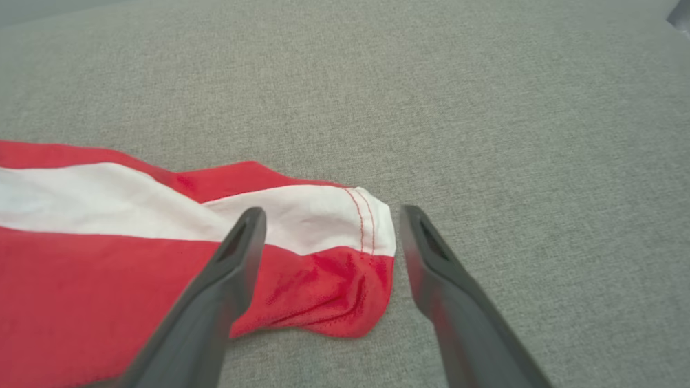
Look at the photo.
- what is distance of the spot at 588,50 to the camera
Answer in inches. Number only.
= 10.1
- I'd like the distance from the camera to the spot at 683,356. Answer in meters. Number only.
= 0.154
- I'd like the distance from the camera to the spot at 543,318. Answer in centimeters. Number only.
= 16.0
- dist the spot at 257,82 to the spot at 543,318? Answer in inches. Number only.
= 8.5
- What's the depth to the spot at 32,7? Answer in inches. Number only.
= 21.4
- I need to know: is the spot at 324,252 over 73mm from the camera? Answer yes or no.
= yes
